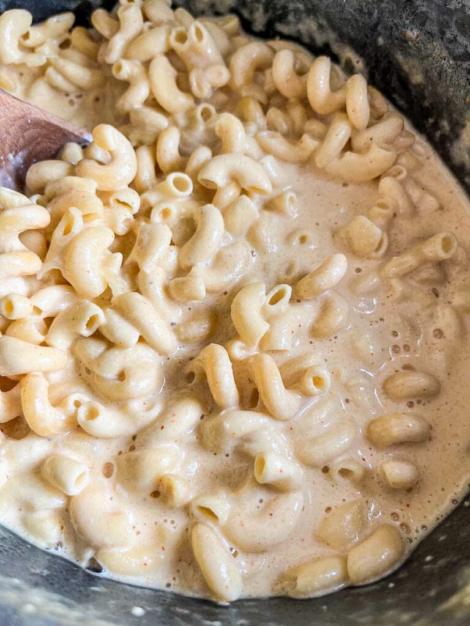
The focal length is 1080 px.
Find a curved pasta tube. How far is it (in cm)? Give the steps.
Location: (119, 369)
Endpoints: (75, 356), (161, 381)
Span in the image = √((161 − 75)² + (381 − 356)²) = 90 px
Physical span ≈ 2.8 cm
Distance from the camera = focal length × physical span / span in the image = 1080 × 2.8 / 90 = 33.6 cm
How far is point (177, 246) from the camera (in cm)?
36.1
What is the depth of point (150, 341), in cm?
34.0
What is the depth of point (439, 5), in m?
0.361
